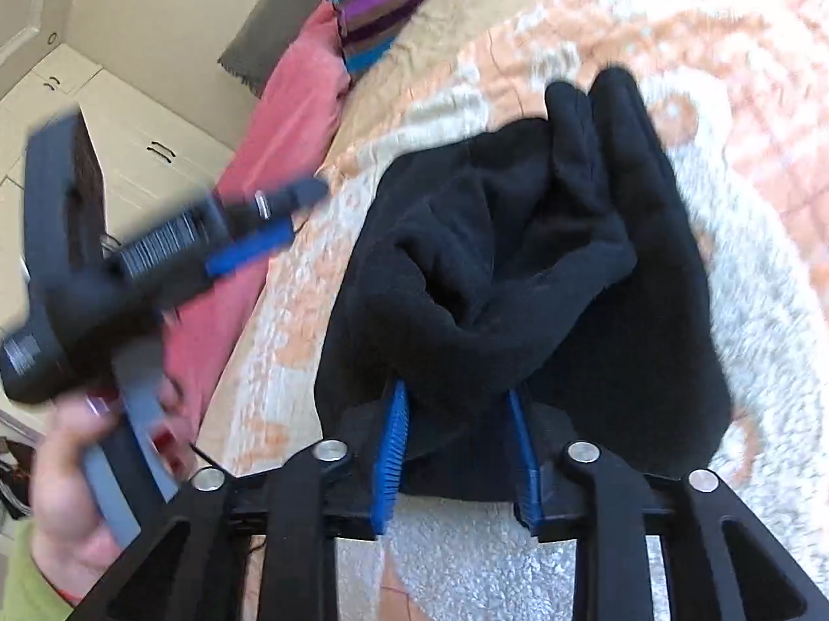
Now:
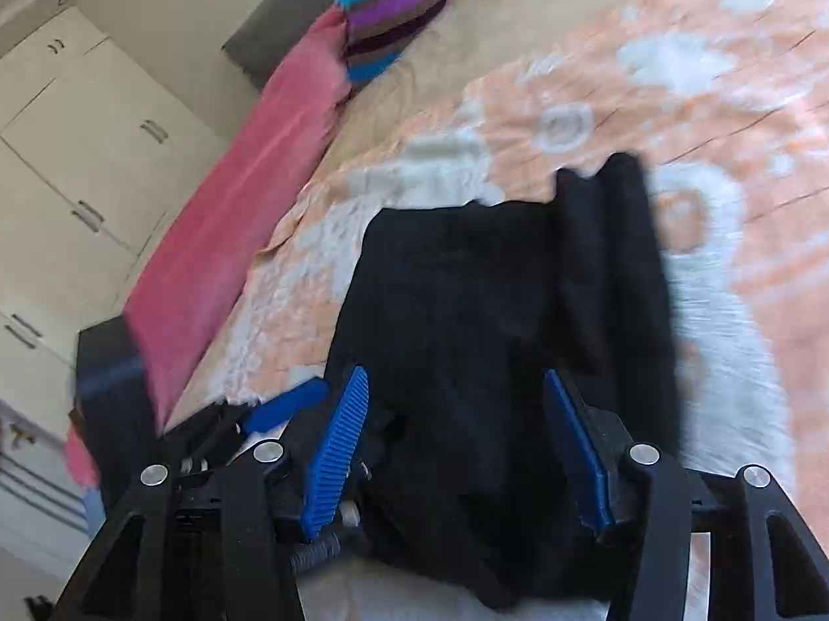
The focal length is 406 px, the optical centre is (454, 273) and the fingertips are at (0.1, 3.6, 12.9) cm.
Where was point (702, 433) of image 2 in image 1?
[723, 300]
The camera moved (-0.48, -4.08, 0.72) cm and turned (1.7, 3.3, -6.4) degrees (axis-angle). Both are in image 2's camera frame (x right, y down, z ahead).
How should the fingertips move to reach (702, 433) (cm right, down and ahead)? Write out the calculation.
Match in image 1: (723, 300)
Lens distortion: too large to triangulate
Estimated depth: about 14.1 cm
Right of the camera: about 10.7 cm
Down from the camera: about 6.9 cm
Offset = (right, down, depth) - fingertips = (10.7, 6.9, 14.1) - (0.1, 3.6, 12.9) = (10.6, 3.3, 1.2) cm
Would closing now pinch that exact spot? no
